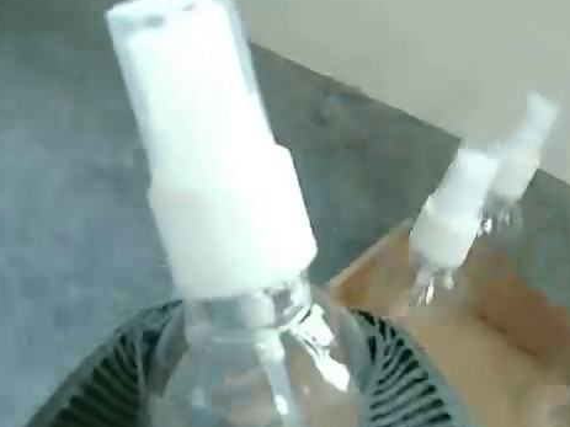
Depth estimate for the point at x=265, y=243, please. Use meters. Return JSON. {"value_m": 0.078}
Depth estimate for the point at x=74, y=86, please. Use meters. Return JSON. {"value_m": 0.443}
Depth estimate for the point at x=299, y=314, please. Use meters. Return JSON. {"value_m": 0.089}
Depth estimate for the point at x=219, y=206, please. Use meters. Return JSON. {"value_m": 0.076}
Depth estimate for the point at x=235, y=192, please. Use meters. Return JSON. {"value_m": 0.076}
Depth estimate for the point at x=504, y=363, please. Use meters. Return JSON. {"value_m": 0.309}
